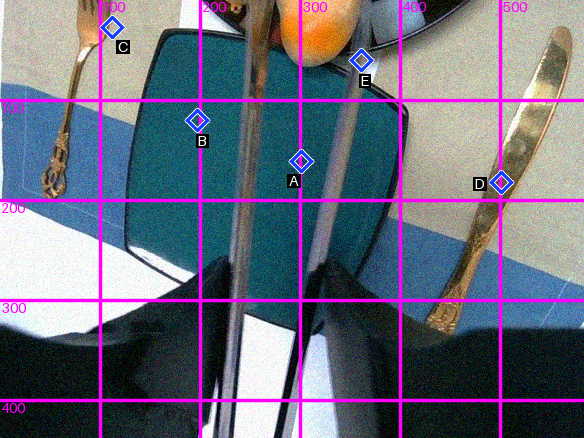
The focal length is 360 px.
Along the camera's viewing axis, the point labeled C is 25.7 cm out.
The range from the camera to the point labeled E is 20.8 cm.
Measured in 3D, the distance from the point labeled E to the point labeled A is 6.9 cm.
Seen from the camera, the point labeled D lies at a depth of 22.0 cm.
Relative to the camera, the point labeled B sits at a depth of 24.3 cm.
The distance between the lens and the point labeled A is 23.3 cm.
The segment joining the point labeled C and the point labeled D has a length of 28.9 cm.
